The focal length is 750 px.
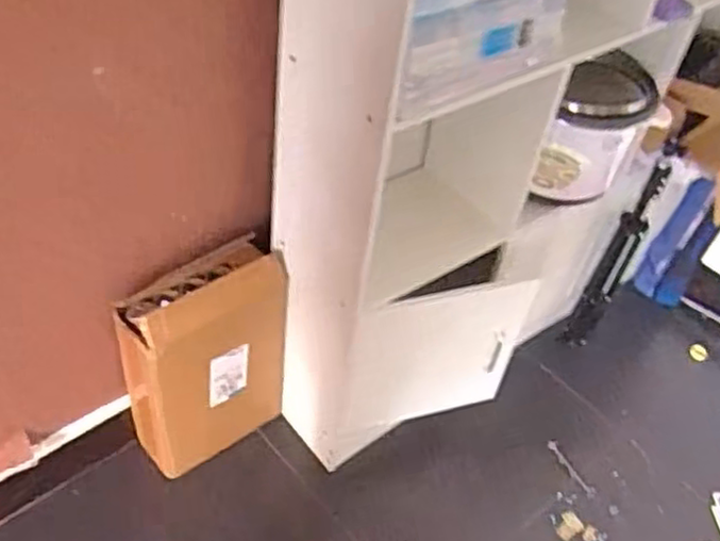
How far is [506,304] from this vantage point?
4.023 feet

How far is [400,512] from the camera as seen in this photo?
136.7 cm

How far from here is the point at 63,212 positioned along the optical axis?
101.6cm

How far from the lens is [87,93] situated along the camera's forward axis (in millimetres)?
933

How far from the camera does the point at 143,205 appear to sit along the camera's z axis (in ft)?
3.602

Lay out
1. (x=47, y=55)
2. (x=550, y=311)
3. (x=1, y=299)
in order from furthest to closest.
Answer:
(x=550, y=311), (x=1, y=299), (x=47, y=55)

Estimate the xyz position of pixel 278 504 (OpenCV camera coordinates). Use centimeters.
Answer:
(-15.1, 42.9, 137.1)

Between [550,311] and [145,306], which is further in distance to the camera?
[550,311]

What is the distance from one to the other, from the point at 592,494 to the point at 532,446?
136 millimetres

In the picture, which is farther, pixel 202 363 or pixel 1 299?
pixel 202 363

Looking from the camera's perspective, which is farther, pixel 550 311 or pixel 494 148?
pixel 550 311

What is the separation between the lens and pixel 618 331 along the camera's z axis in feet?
5.655

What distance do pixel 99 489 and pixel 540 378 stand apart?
0.914m

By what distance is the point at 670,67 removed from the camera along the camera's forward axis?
1.227m

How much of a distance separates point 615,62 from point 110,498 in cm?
111.6

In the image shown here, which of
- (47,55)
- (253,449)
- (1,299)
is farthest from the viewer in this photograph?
(253,449)

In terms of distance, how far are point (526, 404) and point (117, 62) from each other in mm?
1044

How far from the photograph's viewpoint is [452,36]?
2.809 ft

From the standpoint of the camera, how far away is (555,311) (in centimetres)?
163.4

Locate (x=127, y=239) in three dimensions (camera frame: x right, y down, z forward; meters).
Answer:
(-0.349, -0.047, 1.107)

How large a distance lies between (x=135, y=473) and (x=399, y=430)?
50.4 cm

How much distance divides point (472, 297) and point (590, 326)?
555 mm

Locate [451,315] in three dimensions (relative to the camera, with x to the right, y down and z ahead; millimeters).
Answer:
(145, 72, 1205)
